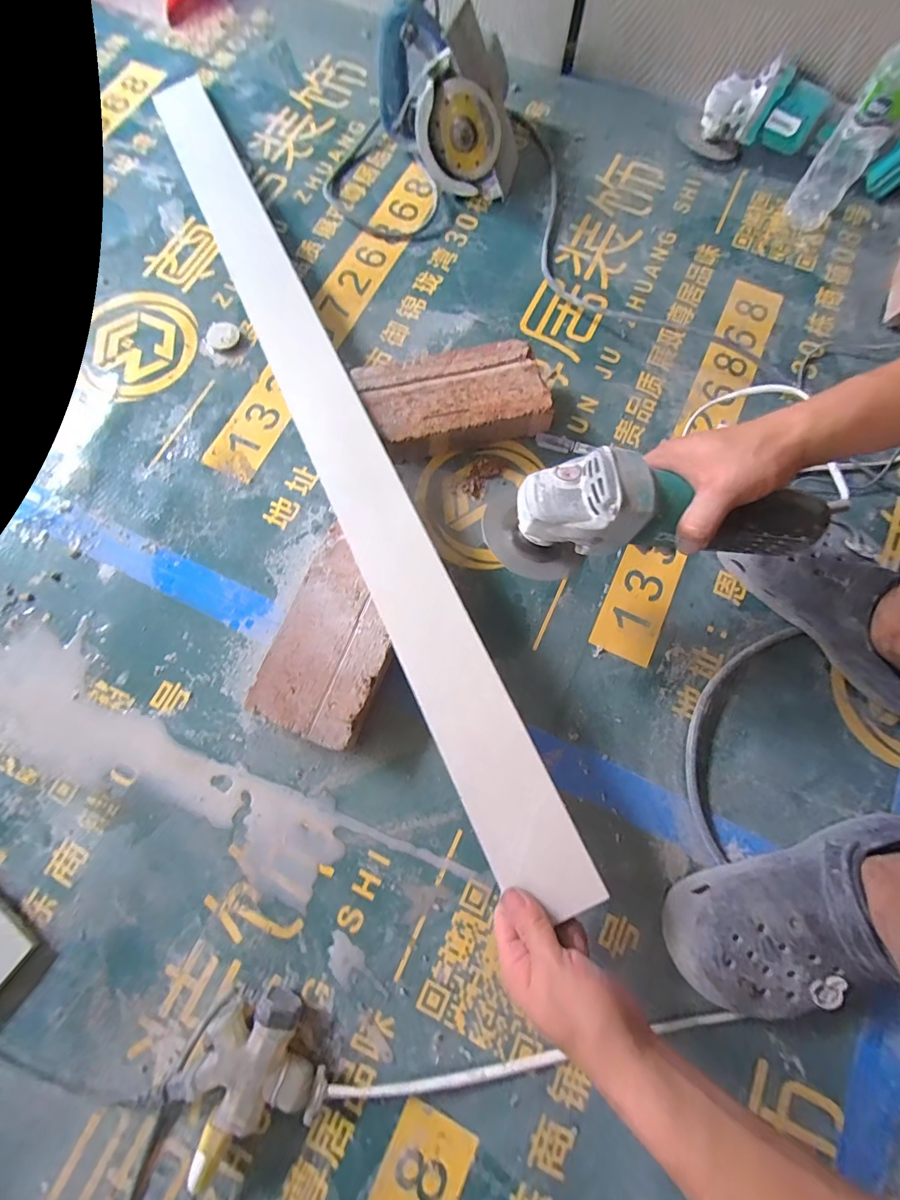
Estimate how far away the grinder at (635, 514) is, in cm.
37.1
